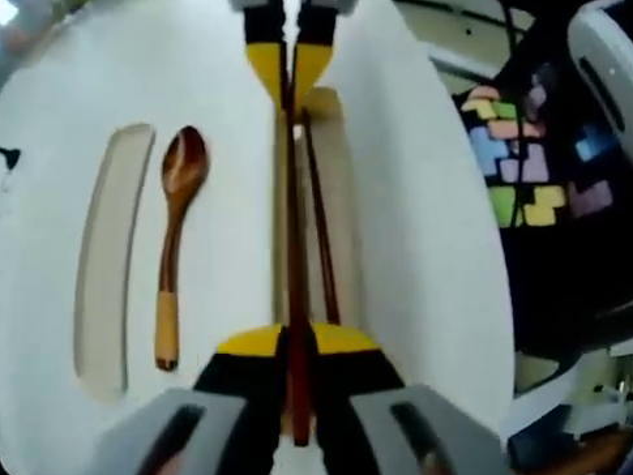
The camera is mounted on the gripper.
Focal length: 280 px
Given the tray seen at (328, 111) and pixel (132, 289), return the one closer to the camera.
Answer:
pixel (132, 289)
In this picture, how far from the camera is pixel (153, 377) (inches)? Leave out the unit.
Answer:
6
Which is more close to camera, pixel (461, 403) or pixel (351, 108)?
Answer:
pixel (461, 403)
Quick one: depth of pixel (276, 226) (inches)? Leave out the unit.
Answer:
7
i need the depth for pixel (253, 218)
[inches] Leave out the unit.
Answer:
7
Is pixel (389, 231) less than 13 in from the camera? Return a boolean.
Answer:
True
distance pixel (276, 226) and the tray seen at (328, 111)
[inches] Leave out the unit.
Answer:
4
